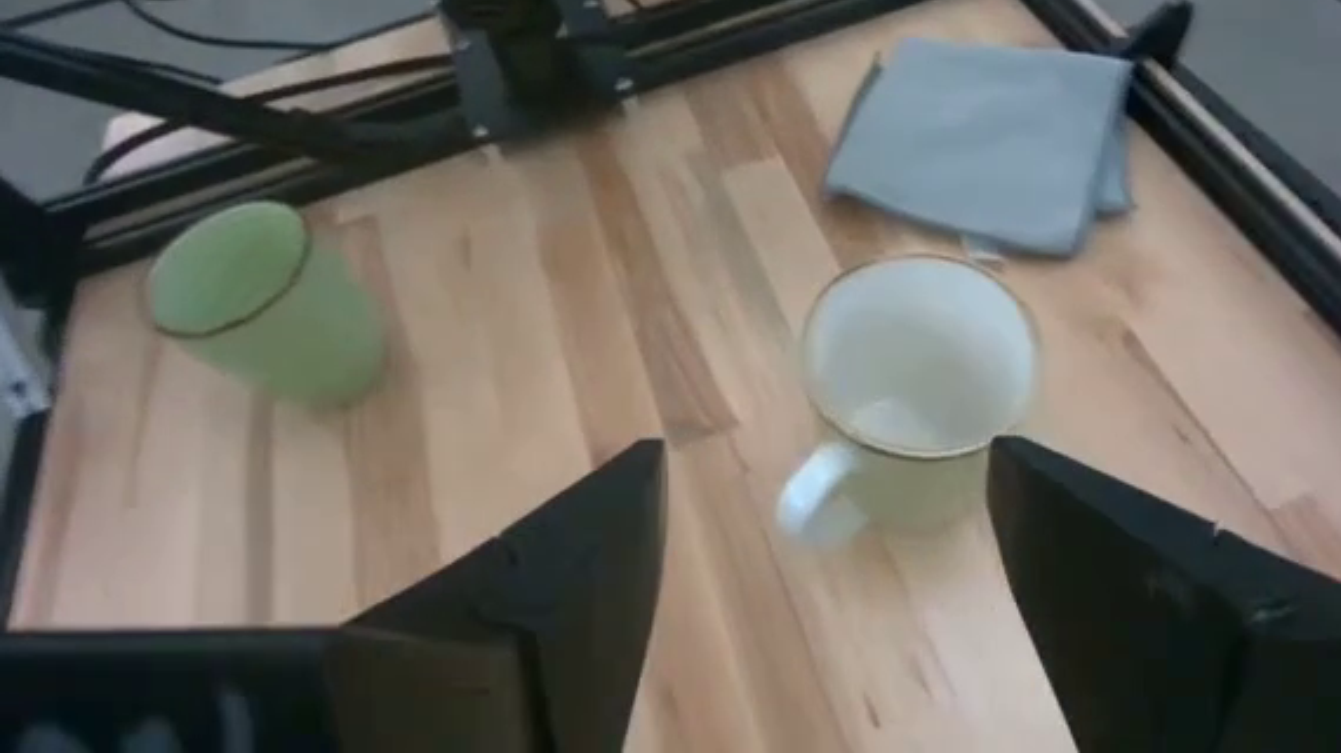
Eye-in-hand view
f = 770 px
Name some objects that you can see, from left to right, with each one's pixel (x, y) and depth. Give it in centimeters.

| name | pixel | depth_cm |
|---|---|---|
| green cup | [248, 290] | 39.0 |
| gray cloth | [1001, 147] | 48.9 |

